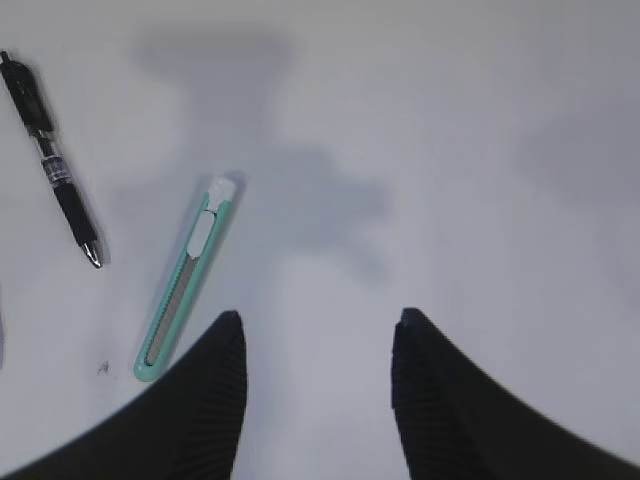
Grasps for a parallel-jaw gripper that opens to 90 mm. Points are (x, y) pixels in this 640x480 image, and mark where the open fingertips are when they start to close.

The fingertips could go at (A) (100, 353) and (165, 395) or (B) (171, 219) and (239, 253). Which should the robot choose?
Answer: B

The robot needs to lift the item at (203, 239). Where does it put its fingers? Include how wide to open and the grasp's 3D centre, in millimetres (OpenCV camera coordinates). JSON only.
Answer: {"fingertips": [[157, 266], [216, 290]], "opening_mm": 39, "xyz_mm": [-82, 35, 298]}

